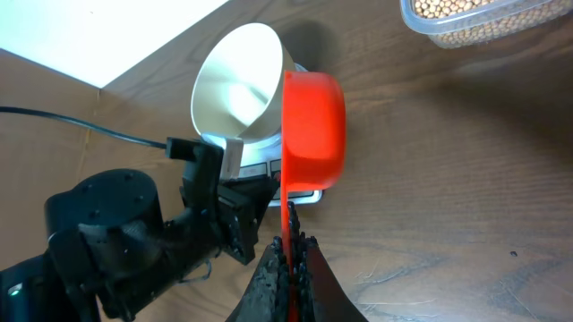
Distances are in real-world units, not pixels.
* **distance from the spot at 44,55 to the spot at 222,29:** 24.1 in
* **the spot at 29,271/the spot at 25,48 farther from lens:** the spot at 25,48
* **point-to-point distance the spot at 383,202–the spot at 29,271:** 12.8 in
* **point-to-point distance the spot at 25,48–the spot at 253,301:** 43.3 in
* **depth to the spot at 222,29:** 24.4 in
